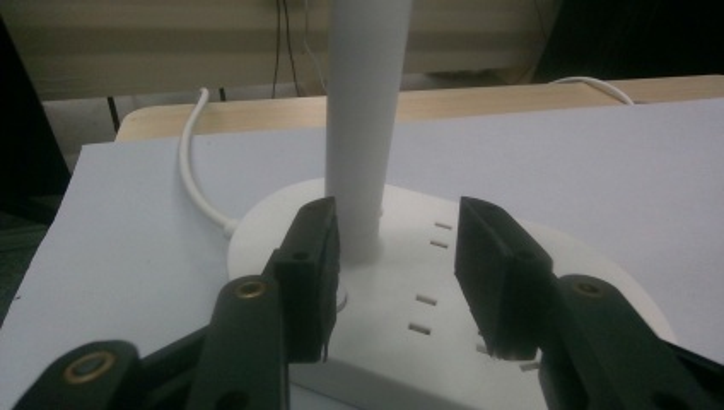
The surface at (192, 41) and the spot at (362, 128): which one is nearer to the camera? Looks like the spot at (362, 128).
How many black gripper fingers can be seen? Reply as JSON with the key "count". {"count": 2}
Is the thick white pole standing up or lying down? The thick white pole is standing upright.
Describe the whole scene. A black gripper reaches over a table with a light wooden edge and a pale covering. In front of it is a white object with a rounded base, small slots in its top and a thick pole rising from it. Pale cords and thin dark wires can be seen around the table and behind it.
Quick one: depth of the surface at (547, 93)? Estimated at 17.2 inches.
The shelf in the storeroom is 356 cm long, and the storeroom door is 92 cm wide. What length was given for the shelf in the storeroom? 356 cm
